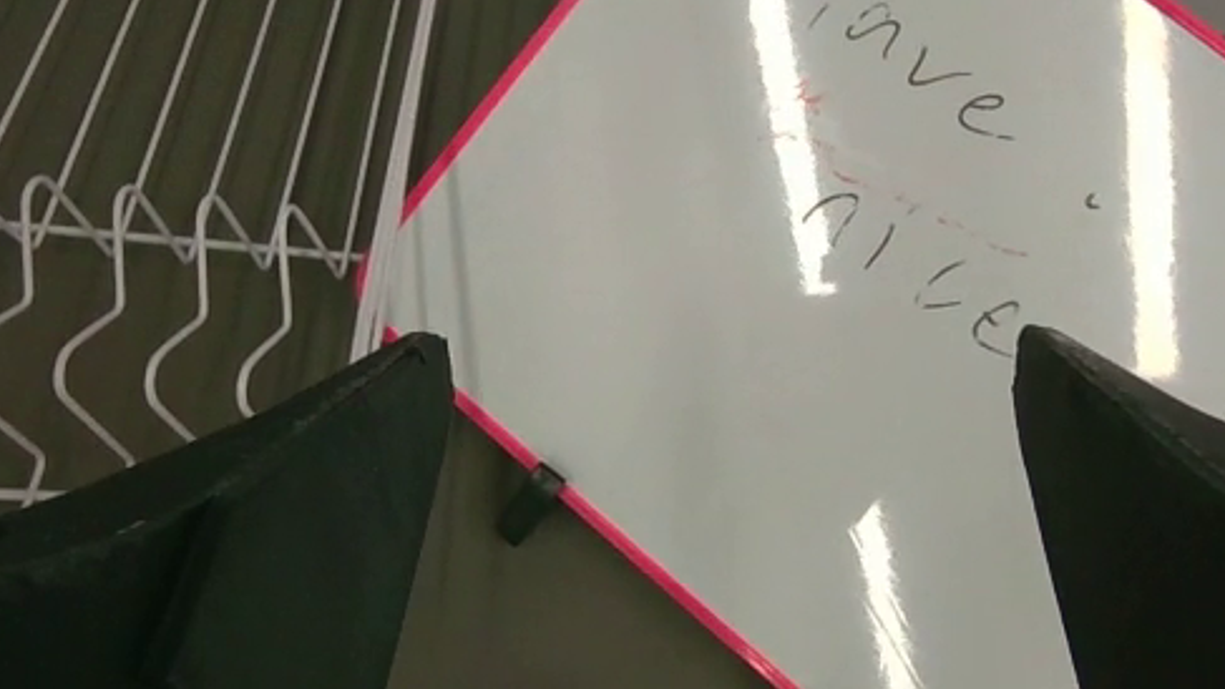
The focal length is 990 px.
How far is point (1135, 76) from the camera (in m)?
0.370
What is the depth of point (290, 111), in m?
0.473
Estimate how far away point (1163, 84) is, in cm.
36.8
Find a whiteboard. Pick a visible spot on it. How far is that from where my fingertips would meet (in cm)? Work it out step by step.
Where the fingertips would meet: pixel (728, 354), depth ≈ 14.9 cm
Whiteboard: pixel (851, 124), depth ≈ 38.4 cm
Forward = object depth − fingertip depth = 38.4 − 14.9 = 23.5 cm
Right of the fingertips ≈ 4.9 cm
Down from the fingertips ≈ -6.0 cm
Total distance = √(forward² + right² + down²) = √(23.5² + 4.9² + (-6.0)²) = 24.7 cm
